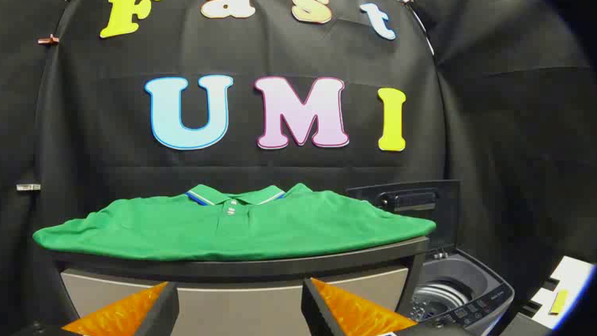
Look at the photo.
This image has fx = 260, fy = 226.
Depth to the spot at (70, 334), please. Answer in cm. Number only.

4.5

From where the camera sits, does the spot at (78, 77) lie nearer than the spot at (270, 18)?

yes

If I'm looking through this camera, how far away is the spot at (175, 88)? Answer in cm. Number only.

82.5

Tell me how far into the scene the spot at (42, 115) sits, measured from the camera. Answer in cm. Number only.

61.9

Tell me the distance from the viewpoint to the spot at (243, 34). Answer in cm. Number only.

90.4

